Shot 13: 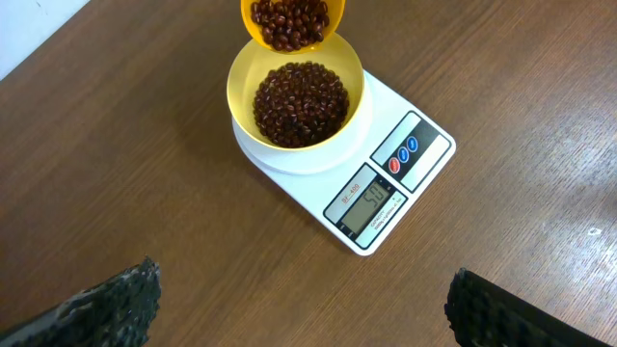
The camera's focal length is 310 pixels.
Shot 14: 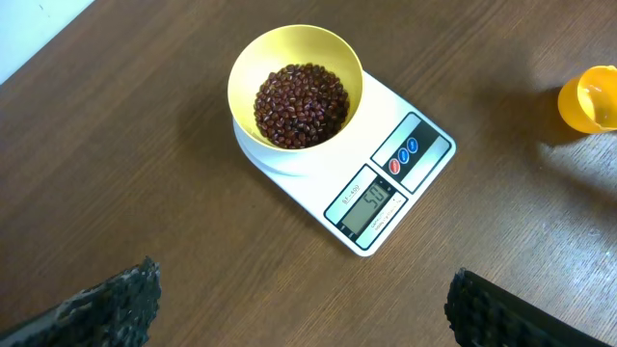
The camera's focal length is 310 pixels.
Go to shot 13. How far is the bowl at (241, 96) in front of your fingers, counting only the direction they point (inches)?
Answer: ~8.7 inches.
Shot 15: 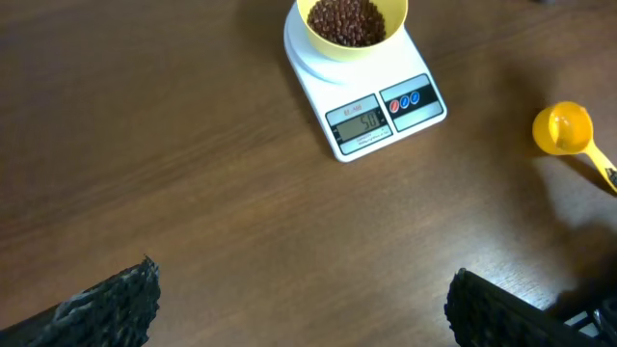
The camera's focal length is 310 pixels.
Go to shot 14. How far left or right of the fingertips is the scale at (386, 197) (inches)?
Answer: Right by 3.0 inches.
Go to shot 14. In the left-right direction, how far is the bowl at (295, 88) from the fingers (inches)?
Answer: Left by 0.5 inches.
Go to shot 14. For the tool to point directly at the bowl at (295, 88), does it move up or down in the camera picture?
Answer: Up.
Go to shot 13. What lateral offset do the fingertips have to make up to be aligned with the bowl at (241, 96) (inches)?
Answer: Left by 2.5 inches.
